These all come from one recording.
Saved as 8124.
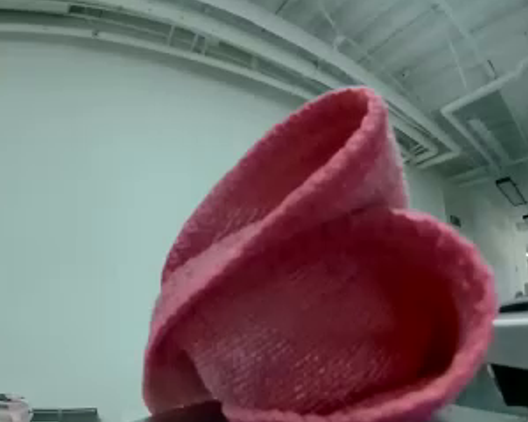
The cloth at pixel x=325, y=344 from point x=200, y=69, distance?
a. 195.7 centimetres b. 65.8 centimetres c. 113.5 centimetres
a
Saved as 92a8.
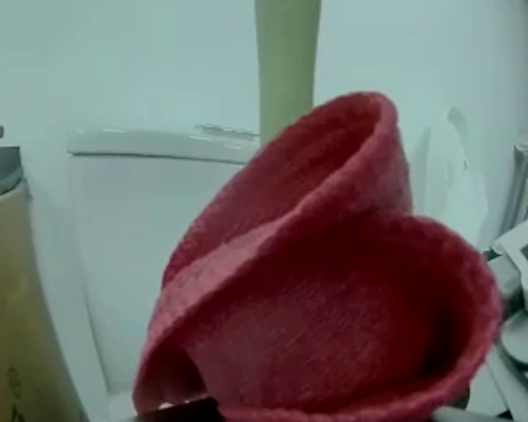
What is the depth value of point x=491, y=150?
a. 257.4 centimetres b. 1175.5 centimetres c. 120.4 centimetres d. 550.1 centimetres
c
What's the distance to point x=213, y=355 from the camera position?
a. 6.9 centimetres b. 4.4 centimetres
a
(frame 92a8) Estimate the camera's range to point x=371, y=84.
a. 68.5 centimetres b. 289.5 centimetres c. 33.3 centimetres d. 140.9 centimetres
a
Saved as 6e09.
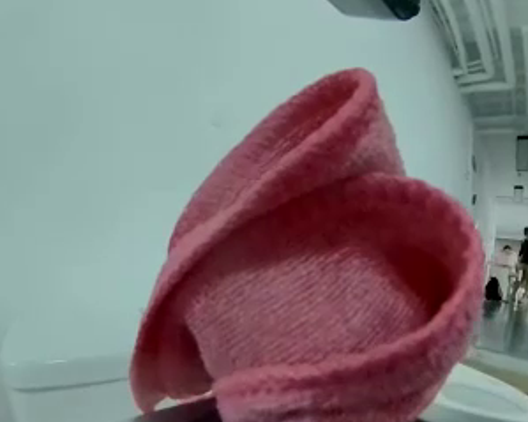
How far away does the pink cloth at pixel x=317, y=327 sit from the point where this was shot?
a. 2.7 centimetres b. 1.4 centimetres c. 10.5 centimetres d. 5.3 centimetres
d
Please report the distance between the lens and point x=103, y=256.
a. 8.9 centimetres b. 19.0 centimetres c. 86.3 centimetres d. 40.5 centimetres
d
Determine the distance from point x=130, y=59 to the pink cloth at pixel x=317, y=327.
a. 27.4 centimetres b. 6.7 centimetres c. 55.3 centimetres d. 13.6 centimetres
c
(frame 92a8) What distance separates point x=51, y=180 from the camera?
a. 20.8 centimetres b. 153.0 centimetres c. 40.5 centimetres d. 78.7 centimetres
c
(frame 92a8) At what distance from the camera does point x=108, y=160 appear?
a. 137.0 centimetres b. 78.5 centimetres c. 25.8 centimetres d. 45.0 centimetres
c
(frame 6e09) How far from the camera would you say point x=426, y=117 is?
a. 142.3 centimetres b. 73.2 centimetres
a
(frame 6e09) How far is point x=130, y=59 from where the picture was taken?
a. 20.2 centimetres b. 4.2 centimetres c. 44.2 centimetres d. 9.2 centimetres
c
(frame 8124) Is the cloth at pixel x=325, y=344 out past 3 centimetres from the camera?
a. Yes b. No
a
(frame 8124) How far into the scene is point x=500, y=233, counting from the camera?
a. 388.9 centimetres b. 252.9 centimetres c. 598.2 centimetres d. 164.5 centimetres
a
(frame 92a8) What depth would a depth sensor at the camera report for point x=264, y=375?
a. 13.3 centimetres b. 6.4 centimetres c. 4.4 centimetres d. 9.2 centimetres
b
